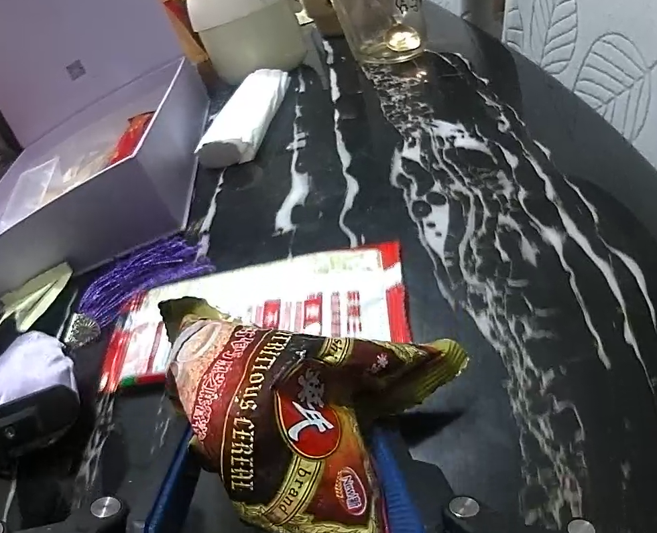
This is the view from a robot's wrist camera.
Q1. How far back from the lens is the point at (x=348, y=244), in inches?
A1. about 7.5 in

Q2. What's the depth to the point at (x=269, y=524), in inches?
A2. about 3.5 in

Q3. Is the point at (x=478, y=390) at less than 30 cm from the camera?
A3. yes

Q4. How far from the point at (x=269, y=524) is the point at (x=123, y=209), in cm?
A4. about 19.6 cm

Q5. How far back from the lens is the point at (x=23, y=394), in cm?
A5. about 14.1 cm

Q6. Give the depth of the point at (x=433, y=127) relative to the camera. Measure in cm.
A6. about 24.5 cm

